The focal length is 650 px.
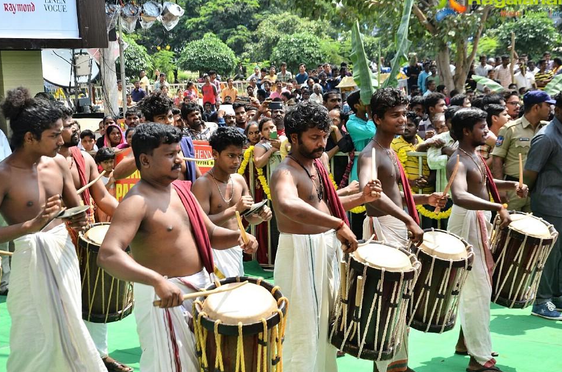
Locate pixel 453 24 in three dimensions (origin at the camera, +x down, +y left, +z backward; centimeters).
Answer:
(-331, -354, -1346)

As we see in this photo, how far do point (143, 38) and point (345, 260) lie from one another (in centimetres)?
4592

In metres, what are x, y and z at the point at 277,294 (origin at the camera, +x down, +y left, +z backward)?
(0.60, 0.02, -3.63)

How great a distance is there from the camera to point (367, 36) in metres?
45.1

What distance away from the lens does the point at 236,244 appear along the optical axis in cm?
400

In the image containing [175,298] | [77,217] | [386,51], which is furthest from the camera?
[386,51]

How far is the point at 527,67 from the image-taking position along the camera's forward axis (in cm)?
2091

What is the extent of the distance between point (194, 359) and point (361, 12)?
10.9 m

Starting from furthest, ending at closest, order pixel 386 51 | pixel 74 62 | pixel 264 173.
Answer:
pixel 386 51, pixel 74 62, pixel 264 173

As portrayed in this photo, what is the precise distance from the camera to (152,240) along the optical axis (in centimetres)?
364

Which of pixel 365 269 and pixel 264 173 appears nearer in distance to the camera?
pixel 365 269

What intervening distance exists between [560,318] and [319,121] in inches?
156

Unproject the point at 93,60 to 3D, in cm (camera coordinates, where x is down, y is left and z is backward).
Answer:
(-352, 527, -1830)

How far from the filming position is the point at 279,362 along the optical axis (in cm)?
359

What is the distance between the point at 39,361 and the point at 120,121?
34.8 feet

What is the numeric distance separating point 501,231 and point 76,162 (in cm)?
366

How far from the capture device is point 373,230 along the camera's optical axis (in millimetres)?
5282

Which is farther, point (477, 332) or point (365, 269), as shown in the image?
point (477, 332)

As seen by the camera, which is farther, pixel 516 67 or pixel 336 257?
pixel 516 67

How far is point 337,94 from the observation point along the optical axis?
34.1ft

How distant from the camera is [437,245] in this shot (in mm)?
4943

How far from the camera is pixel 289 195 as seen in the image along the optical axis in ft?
14.0

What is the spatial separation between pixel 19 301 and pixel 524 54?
1027 inches
